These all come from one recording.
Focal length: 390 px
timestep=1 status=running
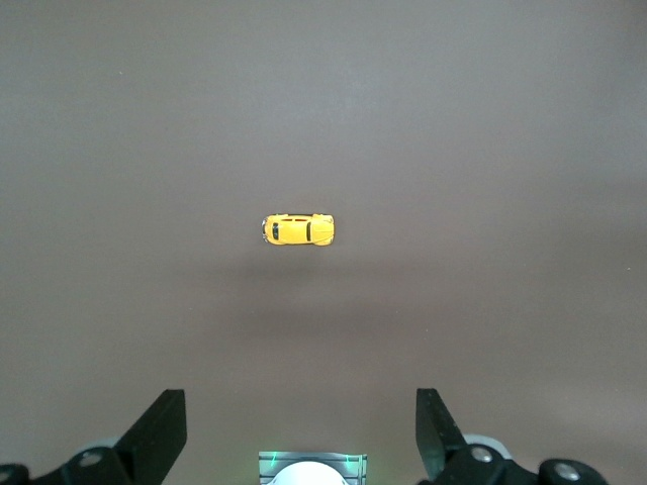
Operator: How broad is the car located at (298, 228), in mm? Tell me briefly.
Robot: Best guess: 42 mm.
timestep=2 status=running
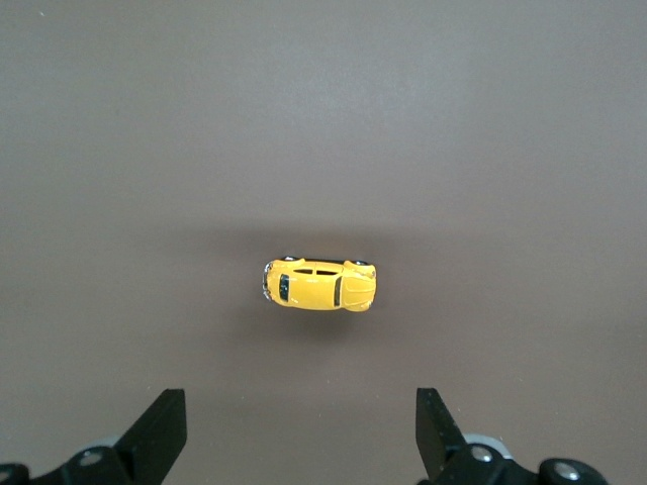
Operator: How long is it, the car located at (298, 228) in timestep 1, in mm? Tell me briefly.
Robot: around 108 mm
